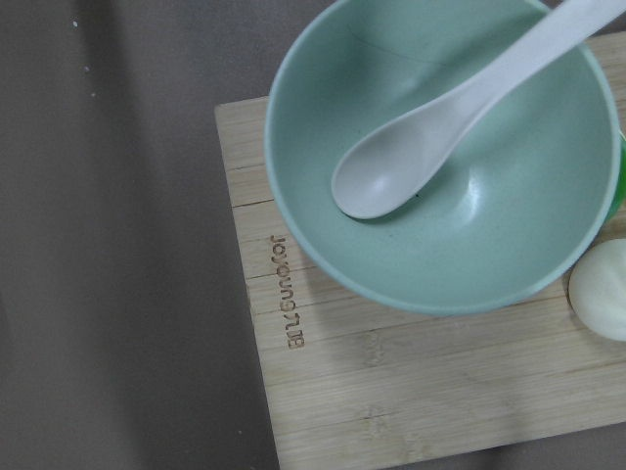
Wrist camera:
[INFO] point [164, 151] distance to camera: 288 mm
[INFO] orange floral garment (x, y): can't see any orange floral garment
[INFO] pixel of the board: [392, 391]
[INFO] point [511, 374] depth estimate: 280 mm
